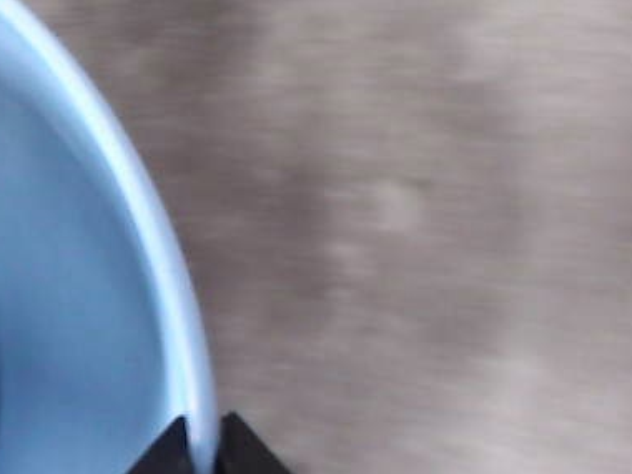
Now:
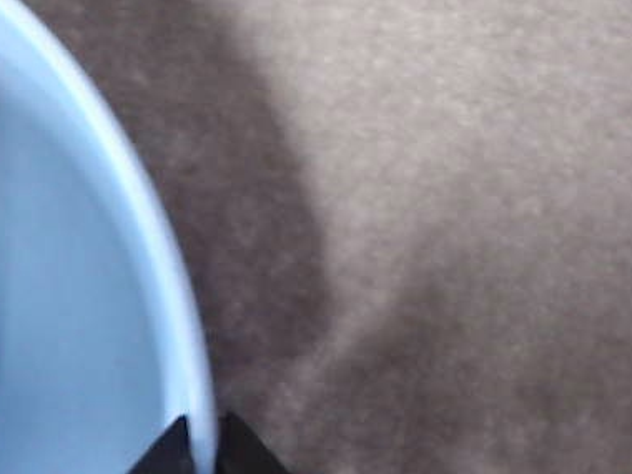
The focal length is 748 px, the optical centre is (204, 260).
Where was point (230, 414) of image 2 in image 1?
on the gripper
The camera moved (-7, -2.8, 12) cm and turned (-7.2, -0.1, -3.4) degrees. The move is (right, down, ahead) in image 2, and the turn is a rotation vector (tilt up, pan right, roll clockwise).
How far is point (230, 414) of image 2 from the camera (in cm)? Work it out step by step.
In image 1: it moves with the camera, so can't triangulate
Depth by eye ≈ 12.4 cm
